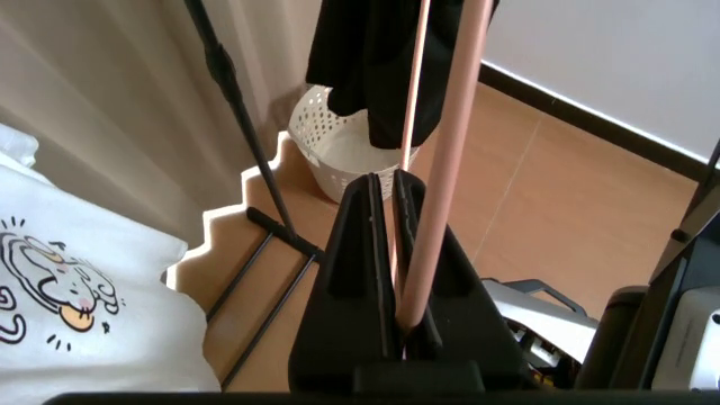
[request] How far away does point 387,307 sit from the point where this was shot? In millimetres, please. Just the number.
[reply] 86
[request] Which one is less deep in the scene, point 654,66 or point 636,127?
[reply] point 654,66
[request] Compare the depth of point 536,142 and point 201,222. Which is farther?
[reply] point 536,142
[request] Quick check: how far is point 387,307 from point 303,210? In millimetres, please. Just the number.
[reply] 1185
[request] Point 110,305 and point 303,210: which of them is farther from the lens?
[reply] point 303,210
